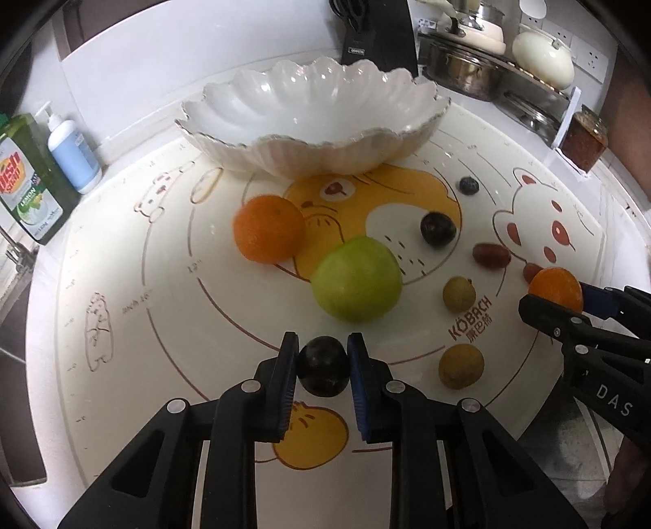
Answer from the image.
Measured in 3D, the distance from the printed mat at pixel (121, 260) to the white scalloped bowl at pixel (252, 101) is twenty-six centimetres.
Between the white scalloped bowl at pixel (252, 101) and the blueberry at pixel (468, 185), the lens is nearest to the blueberry.
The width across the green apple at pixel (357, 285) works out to five centimetres.
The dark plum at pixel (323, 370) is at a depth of eleven centimetres.
